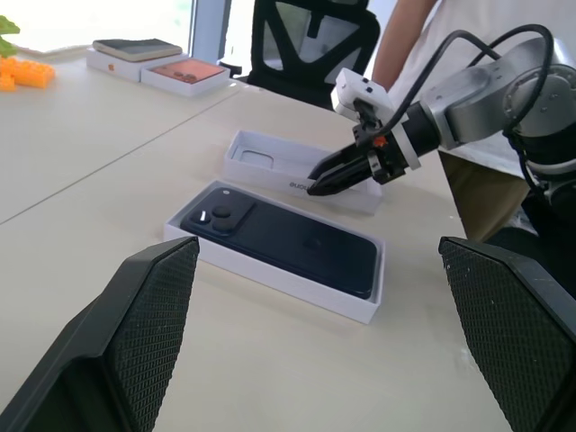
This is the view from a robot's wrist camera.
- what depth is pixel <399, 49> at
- 80.5 cm
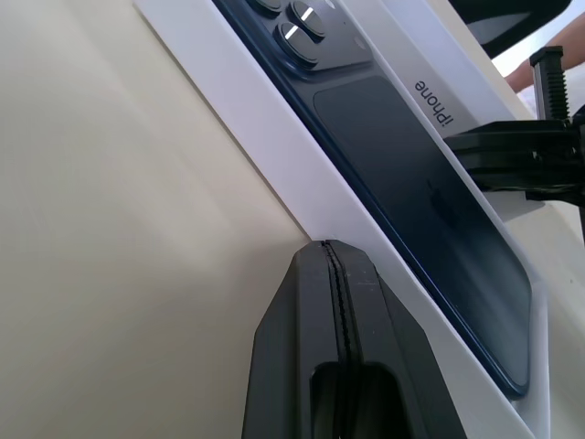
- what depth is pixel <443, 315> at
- 9.0 cm
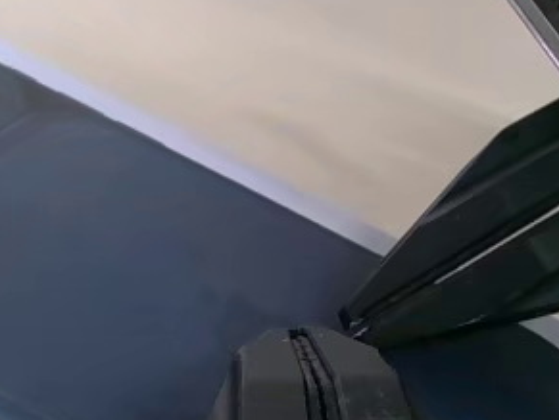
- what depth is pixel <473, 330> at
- 12.7 cm
